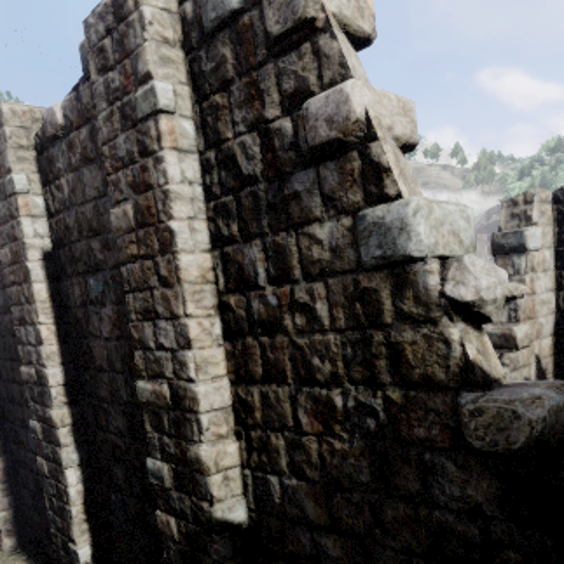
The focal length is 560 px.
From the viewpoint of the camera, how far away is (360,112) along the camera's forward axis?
4.51 m

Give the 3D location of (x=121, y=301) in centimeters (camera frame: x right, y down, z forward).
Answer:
(-215, 30, 770)

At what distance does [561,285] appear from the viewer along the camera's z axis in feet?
40.7

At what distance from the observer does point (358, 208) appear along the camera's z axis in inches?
181

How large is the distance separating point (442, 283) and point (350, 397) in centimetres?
131

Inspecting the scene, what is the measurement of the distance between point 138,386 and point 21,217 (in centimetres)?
400

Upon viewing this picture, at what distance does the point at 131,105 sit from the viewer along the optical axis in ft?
20.6

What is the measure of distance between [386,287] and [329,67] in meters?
1.79

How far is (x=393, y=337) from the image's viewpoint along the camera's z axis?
4.35 m

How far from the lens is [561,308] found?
1239cm

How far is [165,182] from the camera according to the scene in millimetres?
5917

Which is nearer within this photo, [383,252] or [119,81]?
[383,252]

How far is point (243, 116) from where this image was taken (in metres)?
5.59

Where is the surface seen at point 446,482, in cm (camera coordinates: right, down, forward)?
(126, 153, 401)

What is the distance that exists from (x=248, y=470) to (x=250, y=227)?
2543 millimetres

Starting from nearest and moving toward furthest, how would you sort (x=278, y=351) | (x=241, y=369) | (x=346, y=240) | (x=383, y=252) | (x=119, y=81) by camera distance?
1. (x=383, y=252)
2. (x=346, y=240)
3. (x=278, y=351)
4. (x=241, y=369)
5. (x=119, y=81)

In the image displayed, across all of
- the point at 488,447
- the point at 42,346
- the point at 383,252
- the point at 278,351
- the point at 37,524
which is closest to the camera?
the point at 488,447

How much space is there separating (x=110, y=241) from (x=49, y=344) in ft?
7.92

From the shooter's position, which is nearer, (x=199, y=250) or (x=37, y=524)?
(x=199, y=250)

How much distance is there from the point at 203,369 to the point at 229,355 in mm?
327

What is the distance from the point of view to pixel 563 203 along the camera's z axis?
12420 mm

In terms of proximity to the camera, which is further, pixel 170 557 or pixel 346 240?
pixel 170 557

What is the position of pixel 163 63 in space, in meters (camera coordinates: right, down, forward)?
(-1.14, -2.06, 6.02)
